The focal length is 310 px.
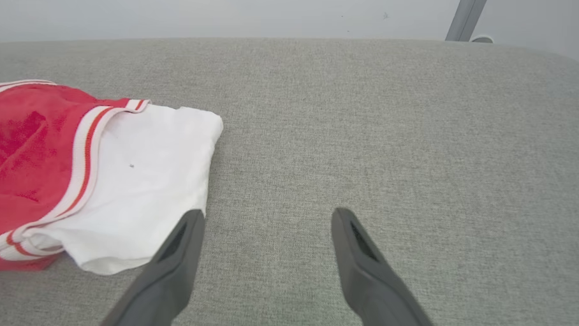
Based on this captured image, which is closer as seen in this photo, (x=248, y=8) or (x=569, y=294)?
(x=569, y=294)

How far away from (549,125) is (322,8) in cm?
35.0

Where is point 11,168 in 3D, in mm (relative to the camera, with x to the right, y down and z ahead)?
(-170, 2, 176)

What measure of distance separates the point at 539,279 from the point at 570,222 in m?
0.053

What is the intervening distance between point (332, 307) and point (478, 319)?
76mm

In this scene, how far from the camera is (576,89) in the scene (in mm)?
317

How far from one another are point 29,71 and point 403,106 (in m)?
0.373

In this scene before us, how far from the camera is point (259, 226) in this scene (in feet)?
0.630

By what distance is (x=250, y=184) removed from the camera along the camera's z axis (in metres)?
0.212

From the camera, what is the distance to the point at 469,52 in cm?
35.6

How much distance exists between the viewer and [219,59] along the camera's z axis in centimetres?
32.9

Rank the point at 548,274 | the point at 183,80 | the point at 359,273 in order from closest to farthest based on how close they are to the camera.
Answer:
1. the point at 359,273
2. the point at 548,274
3. the point at 183,80

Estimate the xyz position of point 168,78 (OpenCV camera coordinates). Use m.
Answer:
(-0.114, -0.079, 0.295)

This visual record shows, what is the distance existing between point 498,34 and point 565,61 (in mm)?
279

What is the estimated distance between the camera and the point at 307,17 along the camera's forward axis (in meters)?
0.514

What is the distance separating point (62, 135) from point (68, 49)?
0.783ft

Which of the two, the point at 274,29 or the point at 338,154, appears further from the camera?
the point at 274,29

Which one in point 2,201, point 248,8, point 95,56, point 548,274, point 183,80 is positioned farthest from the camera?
point 248,8

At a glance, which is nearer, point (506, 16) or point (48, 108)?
point (48, 108)

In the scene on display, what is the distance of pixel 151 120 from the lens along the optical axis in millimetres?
210

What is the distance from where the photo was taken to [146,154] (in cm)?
19.4

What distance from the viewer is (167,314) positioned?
2.82 inches

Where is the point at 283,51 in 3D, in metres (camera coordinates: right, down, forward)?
(-0.007, -0.117, 0.343)
